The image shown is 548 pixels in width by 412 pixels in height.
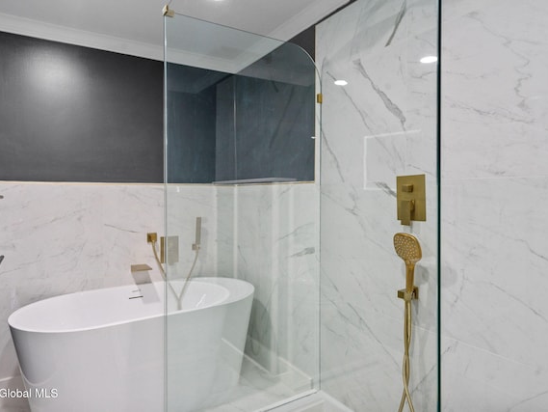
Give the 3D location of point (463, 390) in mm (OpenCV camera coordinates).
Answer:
(722, 701, 1344)

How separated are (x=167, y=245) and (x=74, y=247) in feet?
4.87

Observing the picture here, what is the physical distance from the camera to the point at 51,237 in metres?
2.62

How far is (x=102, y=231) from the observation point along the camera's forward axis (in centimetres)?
279

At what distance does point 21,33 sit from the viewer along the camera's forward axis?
102 inches

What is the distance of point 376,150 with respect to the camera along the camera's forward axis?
54.1 inches

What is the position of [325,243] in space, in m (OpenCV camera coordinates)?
(0.25, 0.18, 1.70)

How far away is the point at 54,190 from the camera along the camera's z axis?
2638 millimetres

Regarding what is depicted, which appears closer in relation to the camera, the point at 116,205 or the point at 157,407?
the point at 157,407

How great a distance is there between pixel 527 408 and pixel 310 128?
4.42ft

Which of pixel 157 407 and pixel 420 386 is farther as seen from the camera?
pixel 157 407

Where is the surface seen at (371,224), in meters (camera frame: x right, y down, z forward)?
(0.39, 0.07, 1.40)

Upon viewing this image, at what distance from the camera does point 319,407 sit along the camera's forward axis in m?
1.69

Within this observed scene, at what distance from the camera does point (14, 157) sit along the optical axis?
8.40 ft

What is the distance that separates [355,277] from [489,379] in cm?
58

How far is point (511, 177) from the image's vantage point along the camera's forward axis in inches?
47.9

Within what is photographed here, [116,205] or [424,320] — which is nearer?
[424,320]

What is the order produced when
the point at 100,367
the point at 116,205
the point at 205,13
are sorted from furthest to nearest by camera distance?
the point at 116,205
the point at 100,367
the point at 205,13

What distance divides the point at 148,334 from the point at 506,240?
6.11 ft

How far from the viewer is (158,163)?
308 centimetres

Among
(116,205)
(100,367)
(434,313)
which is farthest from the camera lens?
(116,205)

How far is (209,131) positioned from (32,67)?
6.51 ft

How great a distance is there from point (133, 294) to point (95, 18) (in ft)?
6.94
